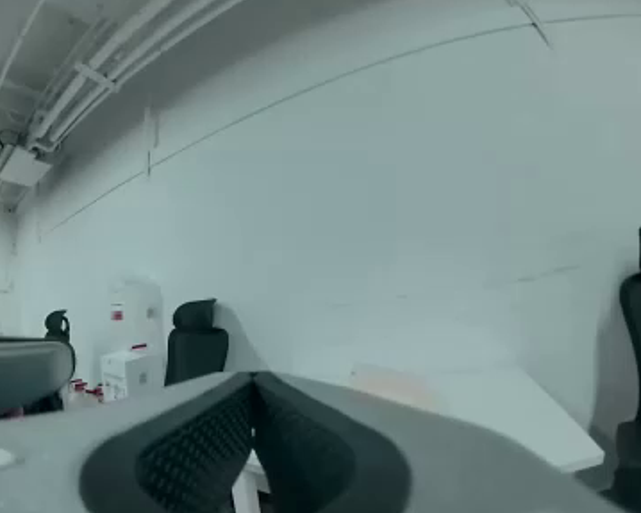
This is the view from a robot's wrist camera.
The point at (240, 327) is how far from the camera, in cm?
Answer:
Seen from the camera, the point at (240, 327) lies at a depth of 128.4 centimeters.
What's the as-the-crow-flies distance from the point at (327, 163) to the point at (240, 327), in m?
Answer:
Taking depth into account, the point at (327, 163) and the point at (240, 327) are 0.903 meters apart.
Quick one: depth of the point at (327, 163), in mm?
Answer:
Looking through the camera, the point at (327, 163) is about 1212 millimeters away.
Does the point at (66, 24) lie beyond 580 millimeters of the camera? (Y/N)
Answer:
Y
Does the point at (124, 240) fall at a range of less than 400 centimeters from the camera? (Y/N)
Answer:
Y
